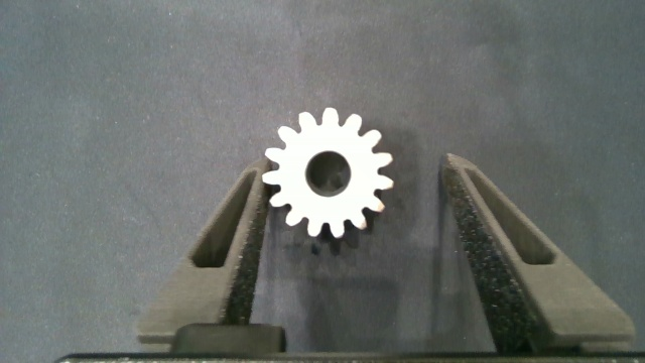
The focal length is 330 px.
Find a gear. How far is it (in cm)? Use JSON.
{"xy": [328, 177], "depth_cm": 12.0}
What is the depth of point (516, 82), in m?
0.125
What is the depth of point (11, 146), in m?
0.132
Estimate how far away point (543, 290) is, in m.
0.070
